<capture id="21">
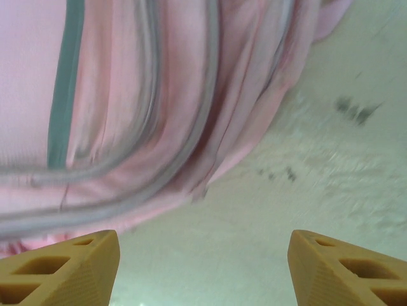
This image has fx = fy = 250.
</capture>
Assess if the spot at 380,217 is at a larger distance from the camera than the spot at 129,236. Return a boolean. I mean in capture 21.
false
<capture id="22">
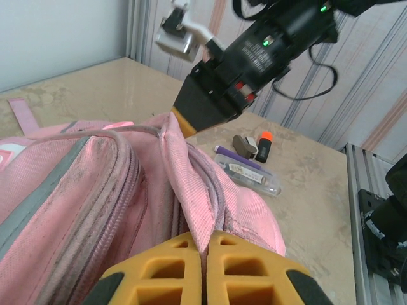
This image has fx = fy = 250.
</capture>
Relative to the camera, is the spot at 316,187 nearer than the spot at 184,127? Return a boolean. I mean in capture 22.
false
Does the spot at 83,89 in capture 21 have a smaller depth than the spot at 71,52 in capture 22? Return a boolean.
true
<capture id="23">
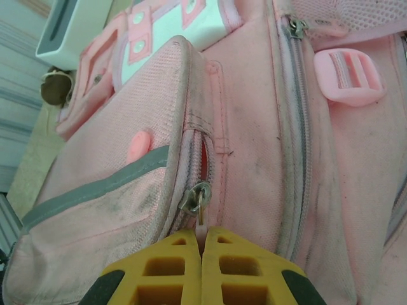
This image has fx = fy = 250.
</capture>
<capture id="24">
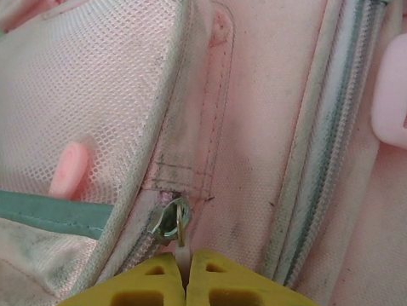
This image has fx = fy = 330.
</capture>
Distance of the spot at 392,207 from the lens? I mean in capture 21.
0.193m
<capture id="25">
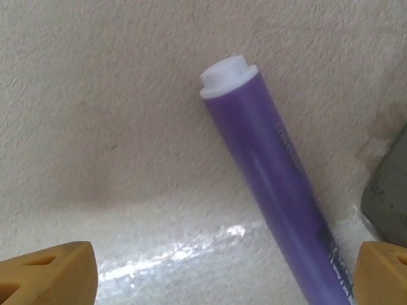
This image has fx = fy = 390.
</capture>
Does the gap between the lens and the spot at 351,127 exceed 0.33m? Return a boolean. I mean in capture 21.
false
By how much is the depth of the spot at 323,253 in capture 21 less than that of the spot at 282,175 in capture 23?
0.050m
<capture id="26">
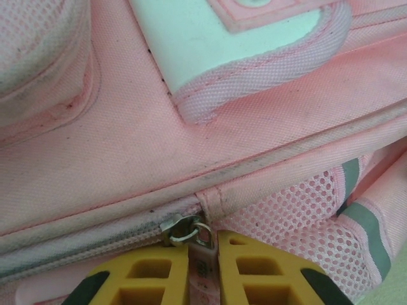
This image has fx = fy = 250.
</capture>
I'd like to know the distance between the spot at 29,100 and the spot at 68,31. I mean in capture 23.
0.264m
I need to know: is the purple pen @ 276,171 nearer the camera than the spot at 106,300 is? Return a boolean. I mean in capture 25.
true
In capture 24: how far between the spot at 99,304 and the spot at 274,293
0.036m
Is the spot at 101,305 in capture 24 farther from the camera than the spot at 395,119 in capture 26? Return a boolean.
false
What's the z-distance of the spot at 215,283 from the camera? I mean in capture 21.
0.210m
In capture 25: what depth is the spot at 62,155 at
0.110m
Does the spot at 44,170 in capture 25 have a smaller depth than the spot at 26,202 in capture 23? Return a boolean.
true
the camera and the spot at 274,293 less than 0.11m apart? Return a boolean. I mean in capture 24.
true
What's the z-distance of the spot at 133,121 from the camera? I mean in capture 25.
0.107m
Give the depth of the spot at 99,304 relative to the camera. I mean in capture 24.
0.065m
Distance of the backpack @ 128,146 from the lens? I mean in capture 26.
0.077m
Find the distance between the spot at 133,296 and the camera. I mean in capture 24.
0.072m
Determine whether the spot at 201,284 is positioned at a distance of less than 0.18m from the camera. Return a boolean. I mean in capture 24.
true
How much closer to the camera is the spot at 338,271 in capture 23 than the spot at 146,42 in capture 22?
0.699m
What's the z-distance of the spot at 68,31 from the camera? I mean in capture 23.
0.437m
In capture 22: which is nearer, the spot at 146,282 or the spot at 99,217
the spot at 146,282
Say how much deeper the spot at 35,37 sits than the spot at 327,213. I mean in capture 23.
0.439m
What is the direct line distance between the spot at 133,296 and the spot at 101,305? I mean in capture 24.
0.009m
